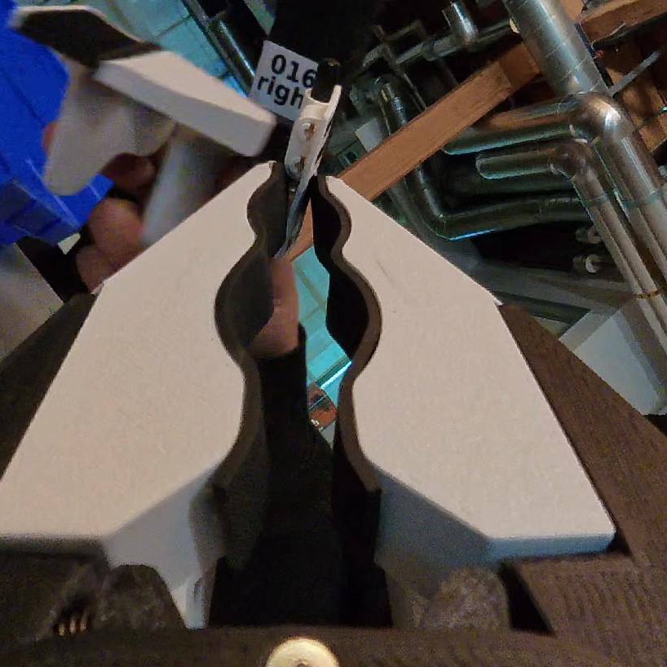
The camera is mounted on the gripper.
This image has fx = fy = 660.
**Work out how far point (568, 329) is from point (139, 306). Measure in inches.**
146.7 inches

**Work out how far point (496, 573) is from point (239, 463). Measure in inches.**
1.1 inches

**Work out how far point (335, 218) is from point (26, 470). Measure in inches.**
2.6 inches

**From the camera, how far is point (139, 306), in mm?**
93 millimeters

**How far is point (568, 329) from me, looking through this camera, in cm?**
359.3 centimeters

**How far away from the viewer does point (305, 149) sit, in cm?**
13.4 centimeters

